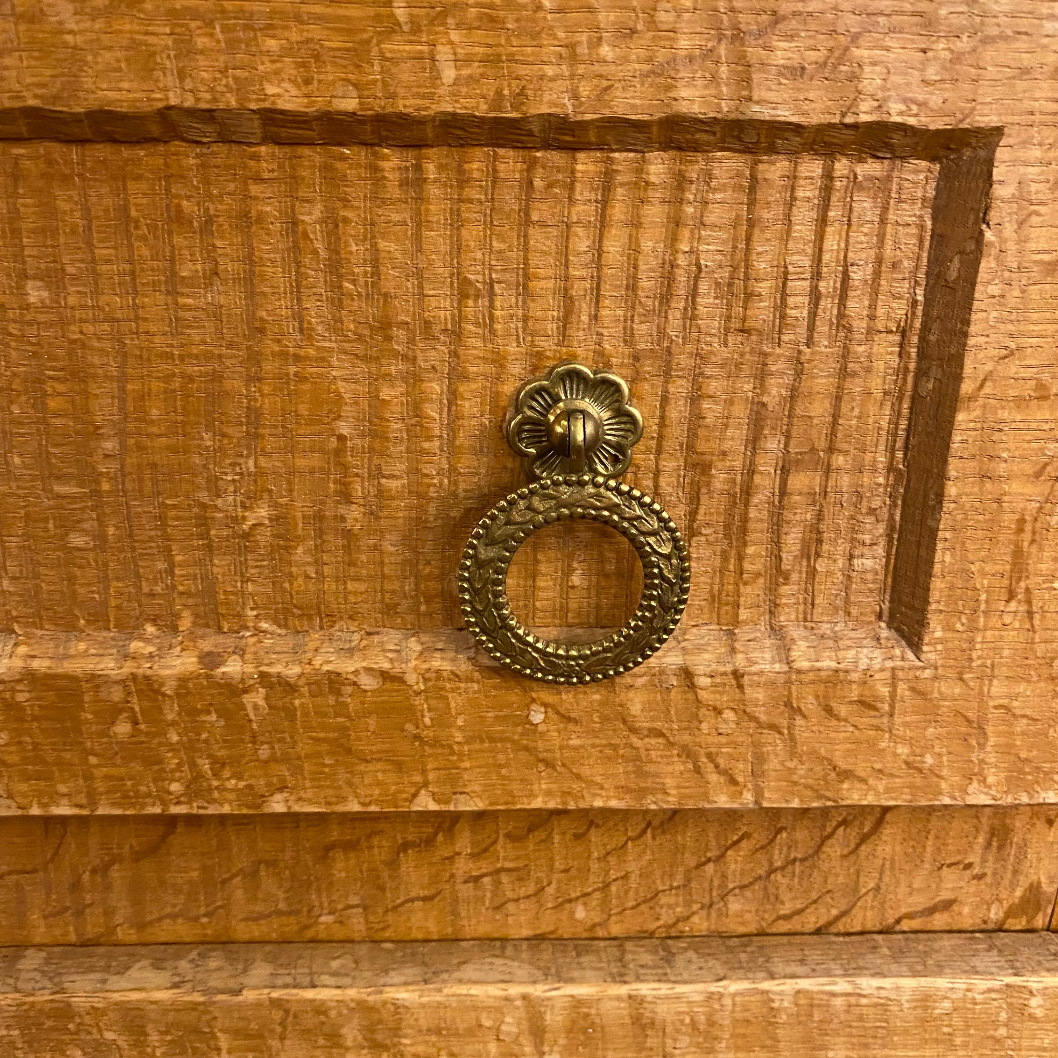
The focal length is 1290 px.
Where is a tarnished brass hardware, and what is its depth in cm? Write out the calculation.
Position in the image: (573, 487)
Edge pixels: (570, 680), (580, 366)
Span in pixels = √((580 - 570)² + (680 - 366)²) = 314 px
True span ≈ 6.6 cm
Depth = focal length × true span / span in pixels = 1290 × 6.6 / 314 = 27.1 cm
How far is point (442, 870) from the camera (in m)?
0.314
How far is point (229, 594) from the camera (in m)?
0.282
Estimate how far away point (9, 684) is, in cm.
28.0
